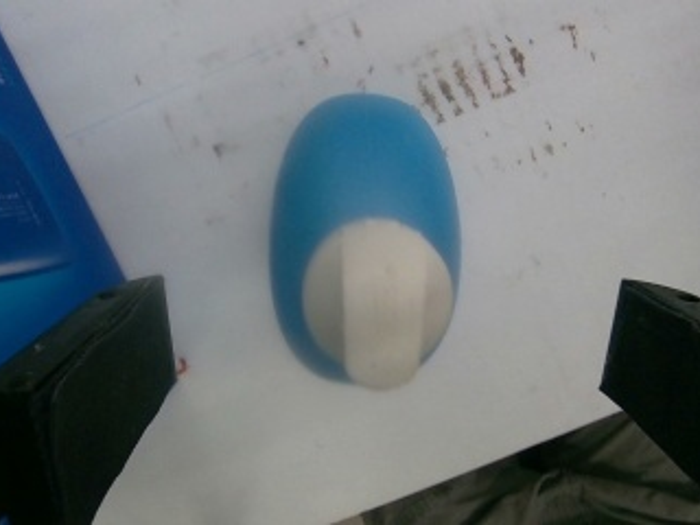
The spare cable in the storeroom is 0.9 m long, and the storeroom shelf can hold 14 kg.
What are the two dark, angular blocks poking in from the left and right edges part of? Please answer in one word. Gripper
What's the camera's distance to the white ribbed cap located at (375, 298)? 0.096 metres
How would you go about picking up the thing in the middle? Center the jaws on it and close them gently across its narrower sides.
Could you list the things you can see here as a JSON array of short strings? ["blue oval object with a white rounded part", "glossy blue item at the left edge", "two black gripper jaws", "marked white surface", "dark fabric"]
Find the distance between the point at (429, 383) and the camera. 0.311 metres
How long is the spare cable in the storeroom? The spare cable is 0.9 m long.
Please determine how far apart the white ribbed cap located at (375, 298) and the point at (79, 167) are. 0.246 metres
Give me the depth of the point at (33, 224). 0.216 metres
